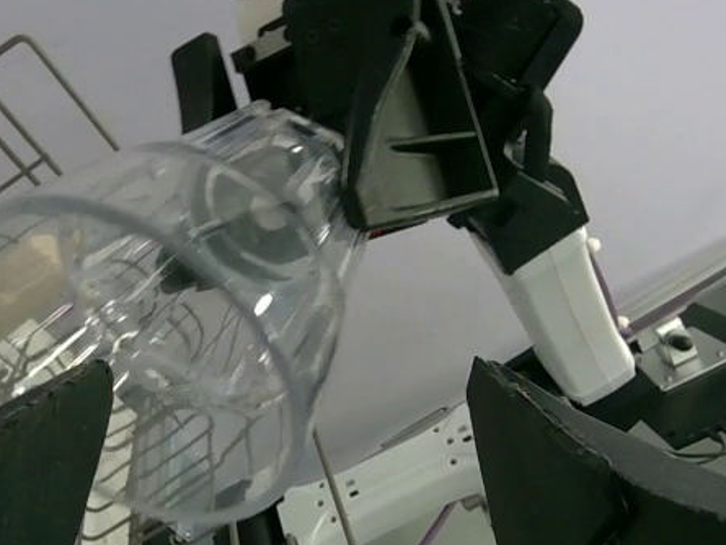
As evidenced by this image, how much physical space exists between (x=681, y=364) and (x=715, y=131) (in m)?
0.320

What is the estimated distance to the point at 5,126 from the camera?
0.605m

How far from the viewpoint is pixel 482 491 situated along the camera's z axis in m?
0.526

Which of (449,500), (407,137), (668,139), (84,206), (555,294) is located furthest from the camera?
(668,139)

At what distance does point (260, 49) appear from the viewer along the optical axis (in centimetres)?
25.5

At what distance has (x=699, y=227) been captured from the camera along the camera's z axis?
2.894 ft

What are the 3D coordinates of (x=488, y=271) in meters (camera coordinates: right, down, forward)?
(0.156, 0.000, 0.814)

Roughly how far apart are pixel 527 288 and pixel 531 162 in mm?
85

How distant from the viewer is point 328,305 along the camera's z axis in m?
0.153

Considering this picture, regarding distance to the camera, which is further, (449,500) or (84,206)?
(449,500)

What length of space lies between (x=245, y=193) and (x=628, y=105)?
0.727 m

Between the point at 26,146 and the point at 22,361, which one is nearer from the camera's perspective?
the point at 22,361

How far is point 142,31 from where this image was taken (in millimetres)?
610

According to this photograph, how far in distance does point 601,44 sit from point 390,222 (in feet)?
2.084

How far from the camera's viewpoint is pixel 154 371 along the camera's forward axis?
153 mm

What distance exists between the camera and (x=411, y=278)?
31.03 inches

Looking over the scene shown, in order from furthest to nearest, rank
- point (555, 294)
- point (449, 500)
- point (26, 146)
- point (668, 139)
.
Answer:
point (668, 139) > point (26, 146) > point (449, 500) > point (555, 294)

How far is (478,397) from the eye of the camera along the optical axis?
140mm

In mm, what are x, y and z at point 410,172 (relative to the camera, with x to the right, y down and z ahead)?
(15, -32, 207)

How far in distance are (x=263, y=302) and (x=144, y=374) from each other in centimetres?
4.3

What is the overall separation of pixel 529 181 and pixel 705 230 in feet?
2.183

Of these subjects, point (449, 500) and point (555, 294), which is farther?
point (449, 500)

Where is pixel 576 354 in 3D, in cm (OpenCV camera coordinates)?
(14.9, 5.8, 45.3)
